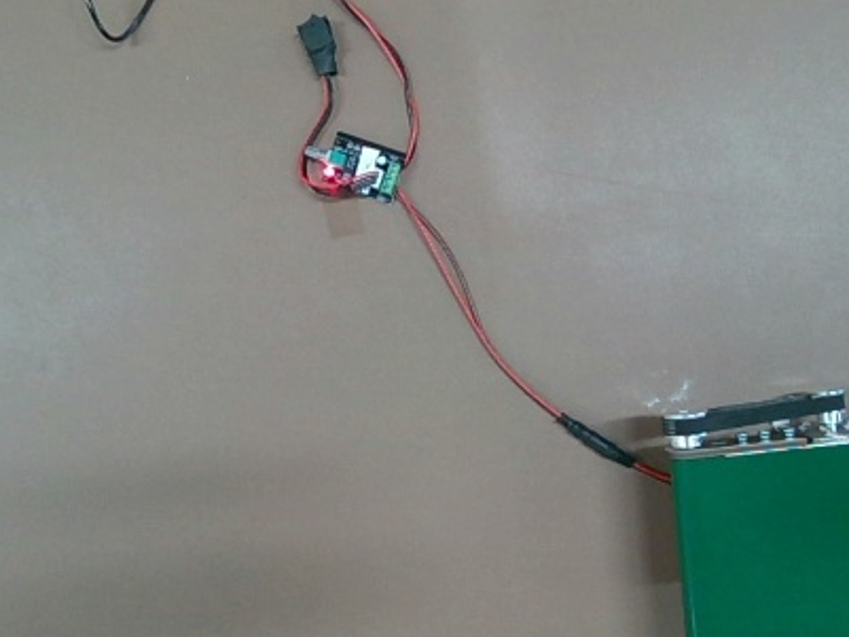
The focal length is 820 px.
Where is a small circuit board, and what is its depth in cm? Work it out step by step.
Pixel: (367, 164)
Opposite edges: (326, 154), (396, 179)
Size in the image = √((396 − 326)² + (179 − 154)²) = 74 px
Actual size ≈ 5.0 cm
Depth = focal length × actual size ÷ size in the image = 820 × 5.0 ÷ 74 = 55.4 cm
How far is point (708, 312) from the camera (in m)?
0.557
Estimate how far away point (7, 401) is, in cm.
57.2
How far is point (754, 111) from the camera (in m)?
0.548
